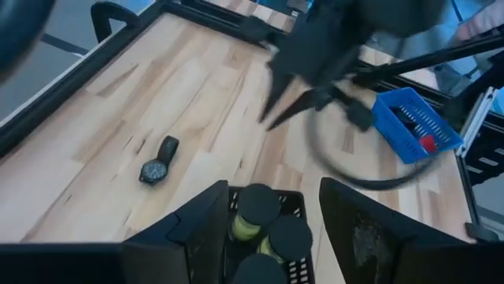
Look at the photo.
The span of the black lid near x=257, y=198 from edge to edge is 1.8 in.
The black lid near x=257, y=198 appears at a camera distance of 10.9 in.
